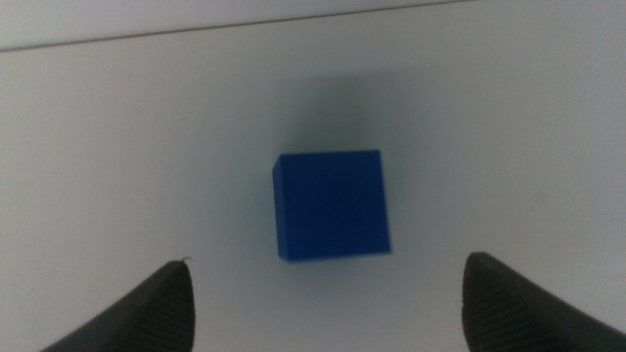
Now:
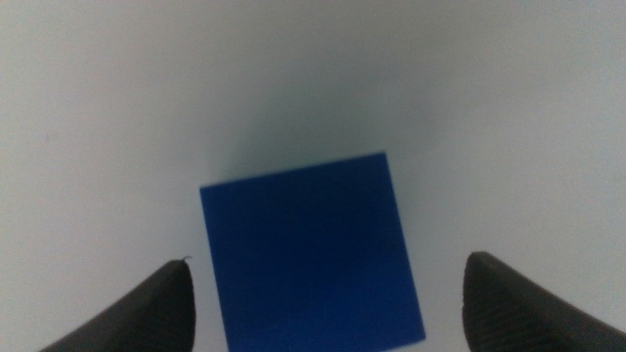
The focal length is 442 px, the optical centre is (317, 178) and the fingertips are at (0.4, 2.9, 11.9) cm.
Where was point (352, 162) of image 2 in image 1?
[361, 151]
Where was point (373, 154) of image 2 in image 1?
[372, 151]
